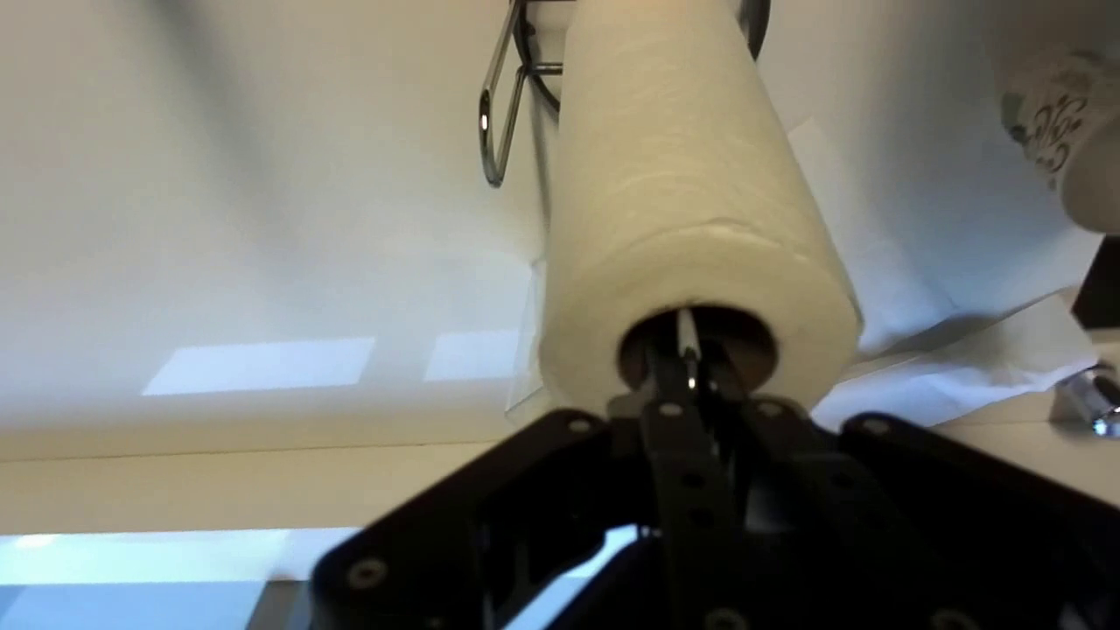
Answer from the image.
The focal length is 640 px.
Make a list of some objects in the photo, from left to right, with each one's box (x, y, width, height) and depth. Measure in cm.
white paper towel roll: [540, 0, 320, 413]; 15.6 cm
white paper sheet: [813, 296, 284, 134]; 54.9 cm
white patterned paper cup: [1001, 47, 119, 186]; 37.5 cm

